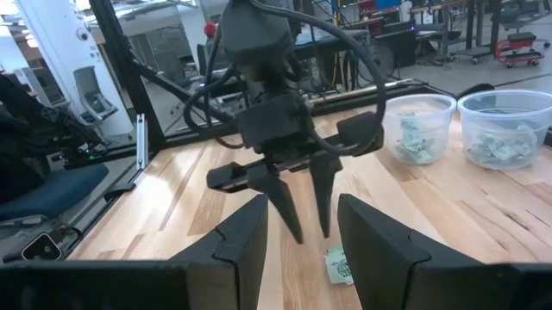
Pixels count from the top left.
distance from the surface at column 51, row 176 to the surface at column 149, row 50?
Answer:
About 3.05 m apart.
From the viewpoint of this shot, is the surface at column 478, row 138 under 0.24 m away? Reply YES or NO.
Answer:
NO.
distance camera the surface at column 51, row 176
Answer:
It's 1.69 m away.
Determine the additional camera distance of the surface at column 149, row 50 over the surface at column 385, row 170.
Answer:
It's 3.72 m farther away.
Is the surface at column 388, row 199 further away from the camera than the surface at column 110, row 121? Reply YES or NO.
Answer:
NO.
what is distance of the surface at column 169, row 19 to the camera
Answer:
Around 4.07 m.
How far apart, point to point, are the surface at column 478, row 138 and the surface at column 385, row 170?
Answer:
About 0.13 m, straight-line.
